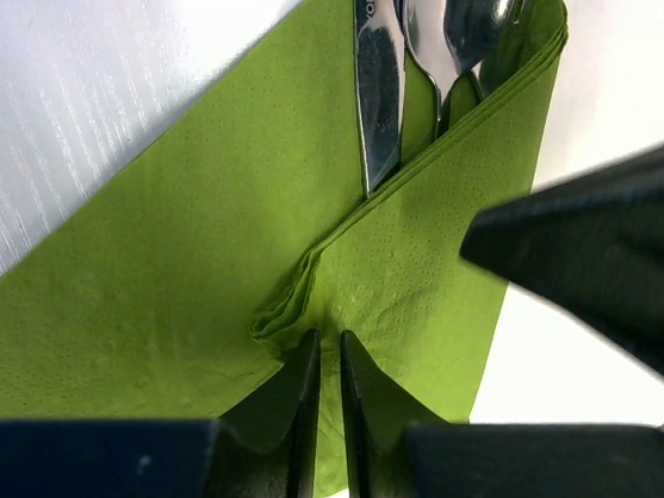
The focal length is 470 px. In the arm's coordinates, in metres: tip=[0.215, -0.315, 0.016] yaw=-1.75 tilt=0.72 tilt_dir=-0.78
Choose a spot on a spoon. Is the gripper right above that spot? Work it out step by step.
Spoon: at (471, 27)
Spot straight below the gripper: (327, 345)
Offset right in the image ≈ 0.043 m
Offset up in the image ≈ 0.094 m
Image right, in the arm's axes = (cos(yaw), sin(yaw)) = (cos(-1.75), sin(-1.75)) = (-0.178, -0.984)
Image up, in the arm's axes = (-sin(yaw), cos(yaw)) = (0.984, -0.178)
Move = offset right × image right + offset up × image up = 0.043 × (-0.178, -0.984) + 0.094 × (0.984, -0.178) = (0.085, -0.059) m
Goal = tip + move = (0.215, -0.315) + (0.085, -0.059) = (0.300, -0.374) m
Distance to move = √(0.085² + (-0.059)²) = 0.103 m
Lined up (within 0.02 m)? 0.103 ≥ 0.02, so no
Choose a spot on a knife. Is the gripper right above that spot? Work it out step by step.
Knife: at (377, 89)
Spot straight below the gripper: (327, 345)
Offset right in the image ≈ 0.015 m
Offset up in the image ≈ 0.077 m
Image right, in the arm's axes = (cos(yaw), sin(yaw)) = (cos(-1.75), sin(-1.75)) = (-0.178, -0.984)
Image up, in the arm's axes = (-sin(yaw), cos(yaw)) = (0.984, -0.178)
Move = offset right × image right + offset up × image up = 0.015 × (-0.178, -0.984) + 0.077 × (0.984, -0.178) = (0.073, -0.028) m
Goal = tip + move = (0.215, -0.315) + (0.073, -0.028) = (0.288, -0.343) m
Distance to move = √(0.073² + (-0.028)²) = 0.078 m
Lined up (within 0.02 m)? 0.078 ≥ 0.02, so no
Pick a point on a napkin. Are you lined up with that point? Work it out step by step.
Napkin: at (194, 237)
Spot straight below the gripper: (327, 345)
Offset right in the image ≈ -0.038 m
Offset up in the image ≈ 0.038 m
Image right, in the arm's axes = (cos(yaw), sin(yaw)) = (cos(-1.75), sin(-1.75)) = (-0.178, -0.984)
Image up, in the arm's axes = (-sin(yaw), cos(yaw)) = (0.984, -0.178)
Move = offset right × image right + offset up × image up = -0.038 × (-0.178, -0.984) + 0.038 × (0.984, -0.178) = (0.044, 0.031) m
Goal = tip + move = (0.215, -0.315) + (0.044, 0.031) = (0.259, -0.284) m
Distance to move = √(0.044² + 0.031²) = 0.054 m
Lined up (within 0.02 m)? 0.054 ≥ 0.02, so no
